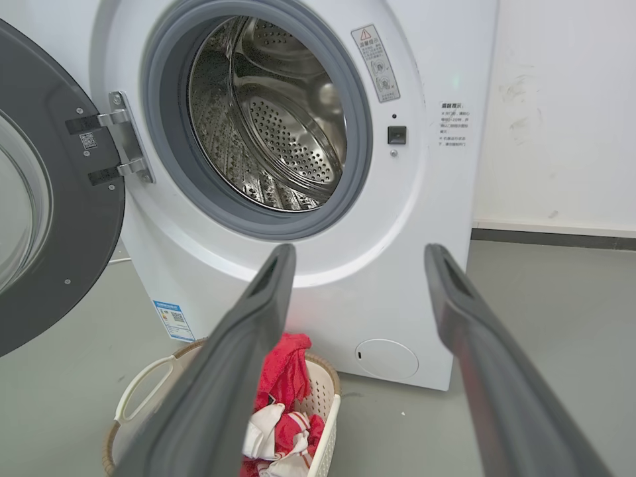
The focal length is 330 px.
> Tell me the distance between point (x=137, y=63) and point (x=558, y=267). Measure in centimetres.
104.8 cm
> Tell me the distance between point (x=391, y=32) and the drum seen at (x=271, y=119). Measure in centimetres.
54.4 cm
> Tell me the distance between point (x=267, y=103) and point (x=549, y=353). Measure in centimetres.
85.3 cm
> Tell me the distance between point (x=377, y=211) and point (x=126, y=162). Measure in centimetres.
39.7 cm
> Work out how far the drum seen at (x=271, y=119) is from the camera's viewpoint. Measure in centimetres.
83.2 cm
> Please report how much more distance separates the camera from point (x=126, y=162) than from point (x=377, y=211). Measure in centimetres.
9.0 cm
